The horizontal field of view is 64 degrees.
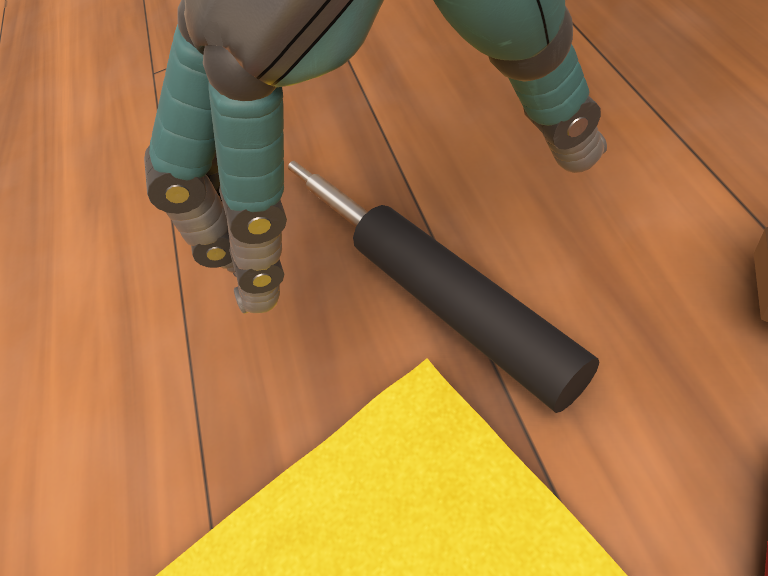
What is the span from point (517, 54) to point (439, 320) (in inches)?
5.70

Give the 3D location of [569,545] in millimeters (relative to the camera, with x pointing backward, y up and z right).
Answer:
(-209, -87, 63)

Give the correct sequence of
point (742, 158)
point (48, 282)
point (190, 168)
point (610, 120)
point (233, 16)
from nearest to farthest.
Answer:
point (233, 16), point (190, 168), point (742, 158), point (610, 120), point (48, 282)

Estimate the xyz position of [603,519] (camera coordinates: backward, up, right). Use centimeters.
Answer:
(-21.6, -8.1, 7.7)

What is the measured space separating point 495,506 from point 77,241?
0.916 feet

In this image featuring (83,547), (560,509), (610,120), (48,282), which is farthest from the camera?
(48,282)

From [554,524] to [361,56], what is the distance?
303 millimetres

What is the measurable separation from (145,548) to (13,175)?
0.28m

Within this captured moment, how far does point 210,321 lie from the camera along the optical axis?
30.4 cm

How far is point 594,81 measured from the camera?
335mm

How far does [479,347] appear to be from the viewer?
9.75 inches

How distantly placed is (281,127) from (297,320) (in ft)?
0.51

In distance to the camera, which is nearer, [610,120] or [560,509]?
[560,509]

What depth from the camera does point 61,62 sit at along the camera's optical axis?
0.48 metres

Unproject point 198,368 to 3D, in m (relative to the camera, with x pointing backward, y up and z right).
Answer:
(-0.290, -0.038, -0.087)

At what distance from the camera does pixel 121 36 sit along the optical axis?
0.48 m

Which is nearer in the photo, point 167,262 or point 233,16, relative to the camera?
point 233,16

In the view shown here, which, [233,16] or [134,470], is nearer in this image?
[233,16]

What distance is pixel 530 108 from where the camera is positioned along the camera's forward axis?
178 mm

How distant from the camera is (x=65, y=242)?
14.21 inches

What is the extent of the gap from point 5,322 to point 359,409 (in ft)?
0.70

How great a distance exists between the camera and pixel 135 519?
255 mm

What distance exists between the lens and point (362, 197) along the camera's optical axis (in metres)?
0.33
